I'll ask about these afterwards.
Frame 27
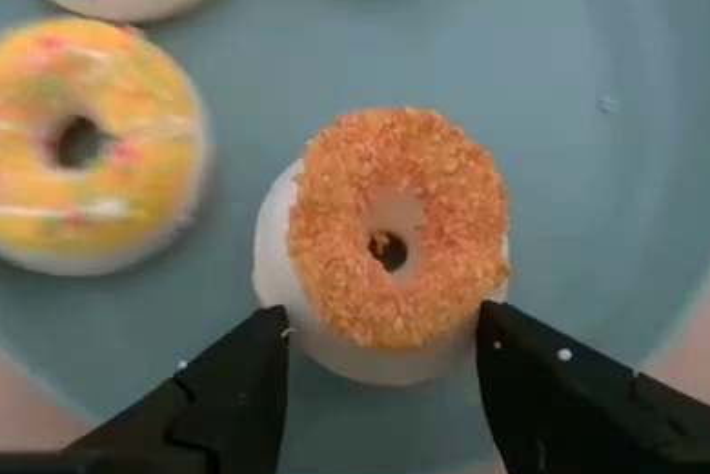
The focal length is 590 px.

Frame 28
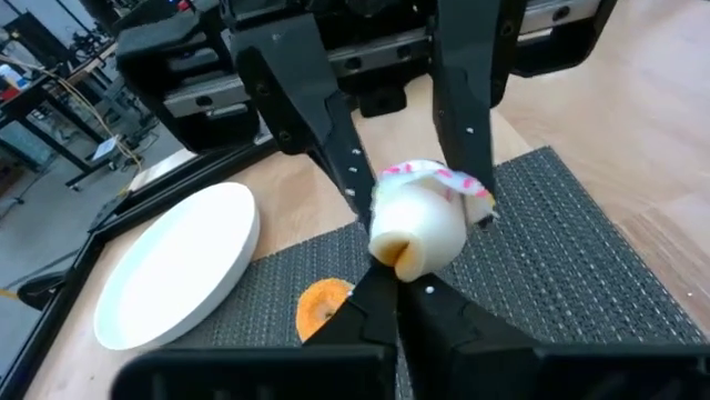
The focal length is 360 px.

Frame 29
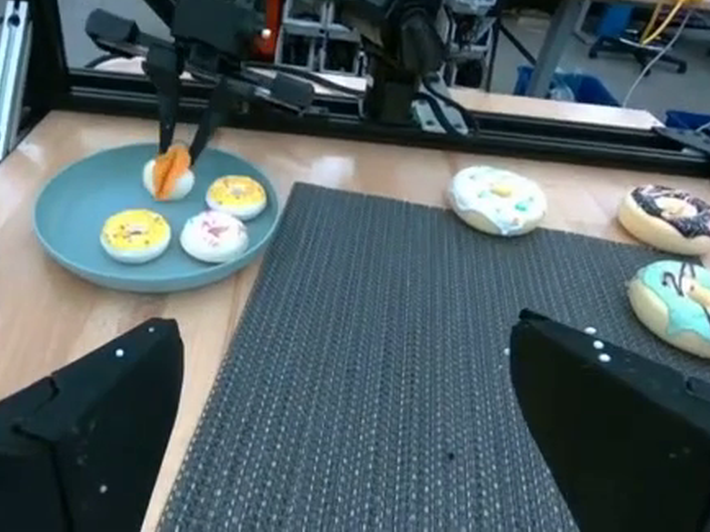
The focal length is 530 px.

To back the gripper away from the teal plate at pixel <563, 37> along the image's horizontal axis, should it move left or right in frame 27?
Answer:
Left
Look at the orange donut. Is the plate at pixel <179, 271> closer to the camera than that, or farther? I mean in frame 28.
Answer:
Farther
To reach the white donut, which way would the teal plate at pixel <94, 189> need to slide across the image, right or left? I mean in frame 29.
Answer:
Right
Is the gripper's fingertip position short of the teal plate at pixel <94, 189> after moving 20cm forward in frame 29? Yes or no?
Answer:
Yes
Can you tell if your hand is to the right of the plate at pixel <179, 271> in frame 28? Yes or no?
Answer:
Yes
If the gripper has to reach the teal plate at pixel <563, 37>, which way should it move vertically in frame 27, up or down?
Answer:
Up
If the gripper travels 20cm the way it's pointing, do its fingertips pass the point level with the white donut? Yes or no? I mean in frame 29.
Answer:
No
